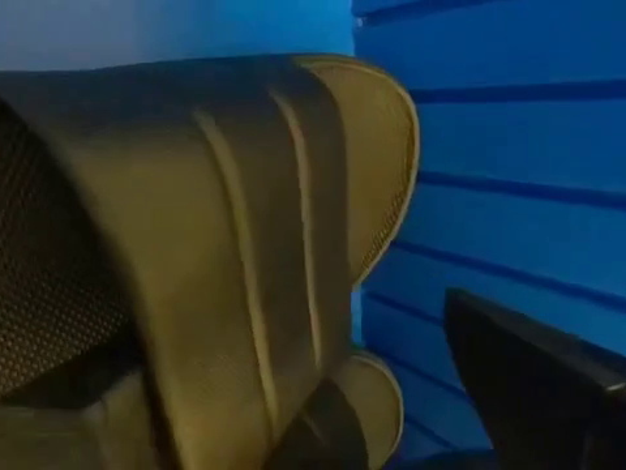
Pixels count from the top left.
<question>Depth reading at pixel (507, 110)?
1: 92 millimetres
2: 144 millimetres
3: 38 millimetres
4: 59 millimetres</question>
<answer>2</answer>
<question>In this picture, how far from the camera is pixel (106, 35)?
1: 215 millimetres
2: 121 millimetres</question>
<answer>2</answer>
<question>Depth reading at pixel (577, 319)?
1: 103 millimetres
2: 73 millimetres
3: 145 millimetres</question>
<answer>3</answer>
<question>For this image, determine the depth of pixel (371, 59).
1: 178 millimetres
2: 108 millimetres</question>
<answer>1</answer>
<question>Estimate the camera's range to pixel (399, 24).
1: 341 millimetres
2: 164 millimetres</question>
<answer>2</answer>
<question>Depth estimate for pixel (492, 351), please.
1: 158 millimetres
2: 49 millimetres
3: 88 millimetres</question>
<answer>3</answer>
